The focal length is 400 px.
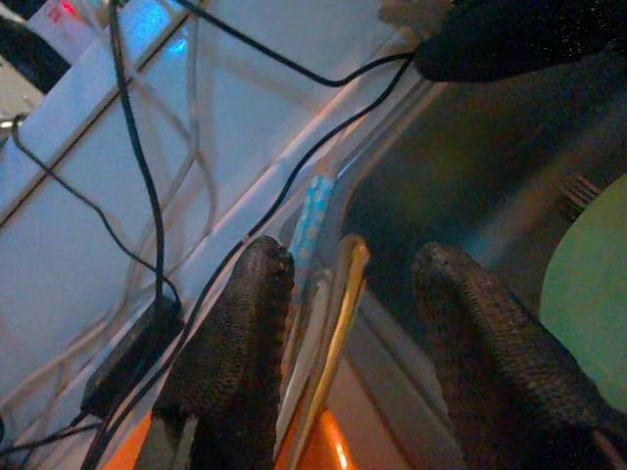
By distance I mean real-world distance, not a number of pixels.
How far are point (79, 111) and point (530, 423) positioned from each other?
1.366ft

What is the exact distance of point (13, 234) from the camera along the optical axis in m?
0.392

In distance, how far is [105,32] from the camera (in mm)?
338

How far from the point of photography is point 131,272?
1.460ft

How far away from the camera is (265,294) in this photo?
7.4cm

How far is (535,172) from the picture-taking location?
1.333 ft

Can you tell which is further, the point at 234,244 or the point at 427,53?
the point at 234,244

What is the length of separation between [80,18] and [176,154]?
0.150 metres

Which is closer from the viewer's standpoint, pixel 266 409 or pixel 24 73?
pixel 266 409

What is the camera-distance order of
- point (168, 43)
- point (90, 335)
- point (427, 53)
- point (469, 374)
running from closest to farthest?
1. point (469, 374)
2. point (427, 53)
3. point (168, 43)
4. point (90, 335)

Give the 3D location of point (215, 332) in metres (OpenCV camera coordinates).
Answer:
(-0.018, 0.016, 0.068)

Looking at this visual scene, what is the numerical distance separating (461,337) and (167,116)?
39.7cm

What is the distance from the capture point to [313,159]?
45.7cm

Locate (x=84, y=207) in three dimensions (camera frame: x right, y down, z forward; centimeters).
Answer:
(-23.9, -3.3, 40.3)

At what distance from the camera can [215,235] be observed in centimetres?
46.2

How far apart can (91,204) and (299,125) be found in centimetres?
23.5

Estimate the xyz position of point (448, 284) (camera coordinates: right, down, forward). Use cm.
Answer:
(2.7, 0.9, 8.1)

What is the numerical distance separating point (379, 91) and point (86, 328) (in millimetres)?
432

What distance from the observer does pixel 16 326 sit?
43.2 cm

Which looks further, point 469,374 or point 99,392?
point 99,392

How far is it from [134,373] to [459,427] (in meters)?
0.433

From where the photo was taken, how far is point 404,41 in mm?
432

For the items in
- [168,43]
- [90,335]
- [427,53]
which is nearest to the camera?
[427,53]
